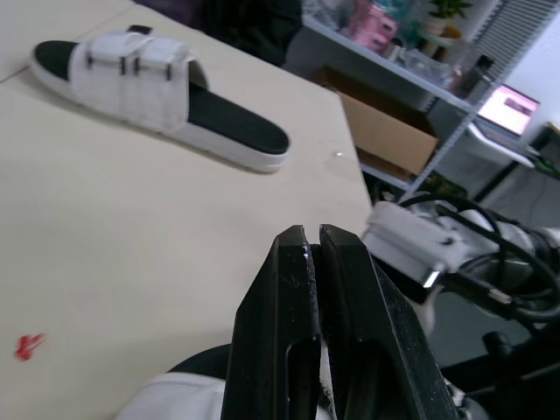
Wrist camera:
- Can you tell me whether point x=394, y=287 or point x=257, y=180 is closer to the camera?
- point x=394, y=287
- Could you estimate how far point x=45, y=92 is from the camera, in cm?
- roughly 32.8 cm
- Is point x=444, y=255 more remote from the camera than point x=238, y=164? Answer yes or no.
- no
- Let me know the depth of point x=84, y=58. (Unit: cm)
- roughly 30.5 cm
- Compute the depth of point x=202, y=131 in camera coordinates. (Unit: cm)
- roughly 34.6 cm
